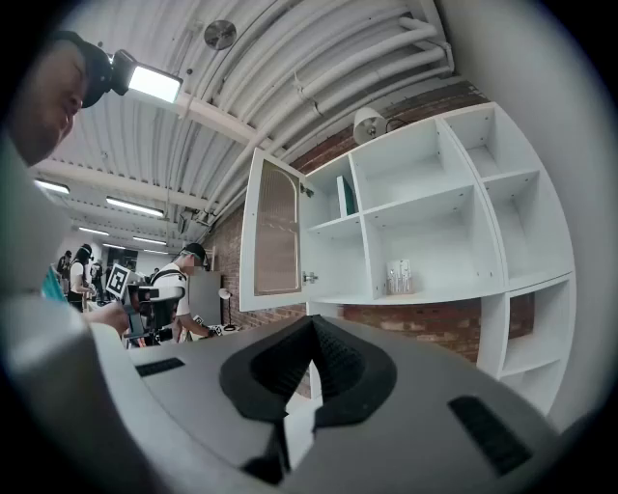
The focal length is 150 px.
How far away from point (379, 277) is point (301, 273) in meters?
0.308

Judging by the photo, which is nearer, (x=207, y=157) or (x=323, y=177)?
(x=323, y=177)

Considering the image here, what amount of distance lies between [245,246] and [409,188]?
76.3cm

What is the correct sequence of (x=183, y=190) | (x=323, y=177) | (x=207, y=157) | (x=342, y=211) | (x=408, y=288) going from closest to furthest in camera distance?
(x=408, y=288), (x=342, y=211), (x=323, y=177), (x=207, y=157), (x=183, y=190)

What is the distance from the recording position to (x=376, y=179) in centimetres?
72.0

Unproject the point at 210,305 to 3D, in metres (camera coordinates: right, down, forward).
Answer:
(-1.433, 0.845, 1.759)

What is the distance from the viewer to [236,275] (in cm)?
178.0

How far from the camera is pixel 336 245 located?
82.6 centimetres

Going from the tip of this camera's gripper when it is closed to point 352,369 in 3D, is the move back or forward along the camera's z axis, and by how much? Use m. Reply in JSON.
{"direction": "back", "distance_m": 0.051}

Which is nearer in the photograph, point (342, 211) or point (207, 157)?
point (342, 211)

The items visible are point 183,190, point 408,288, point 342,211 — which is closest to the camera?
point 408,288

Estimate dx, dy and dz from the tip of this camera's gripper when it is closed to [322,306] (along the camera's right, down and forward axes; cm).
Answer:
(6.3, 24.0, 57.2)

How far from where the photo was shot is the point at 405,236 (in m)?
0.595

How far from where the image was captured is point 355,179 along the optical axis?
21.63 inches

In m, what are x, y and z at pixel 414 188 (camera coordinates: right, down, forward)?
(0.500, -0.277, 0.588)

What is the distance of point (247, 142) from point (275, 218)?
50.81 inches

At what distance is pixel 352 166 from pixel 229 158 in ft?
6.060

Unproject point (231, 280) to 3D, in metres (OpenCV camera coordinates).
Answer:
(-1.105, 0.476, 1.863)

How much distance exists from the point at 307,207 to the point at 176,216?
3768mm

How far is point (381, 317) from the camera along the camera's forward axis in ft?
2.201

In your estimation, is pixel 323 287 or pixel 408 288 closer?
pixel 408 288

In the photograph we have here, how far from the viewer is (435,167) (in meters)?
0.523

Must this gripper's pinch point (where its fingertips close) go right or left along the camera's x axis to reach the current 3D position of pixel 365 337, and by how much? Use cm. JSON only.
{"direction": "right", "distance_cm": 3.7}

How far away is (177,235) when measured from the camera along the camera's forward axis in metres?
3.247

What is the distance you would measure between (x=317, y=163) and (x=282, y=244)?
93.4 cm

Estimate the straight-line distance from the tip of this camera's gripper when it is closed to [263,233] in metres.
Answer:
0.443

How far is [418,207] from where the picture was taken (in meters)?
0.448
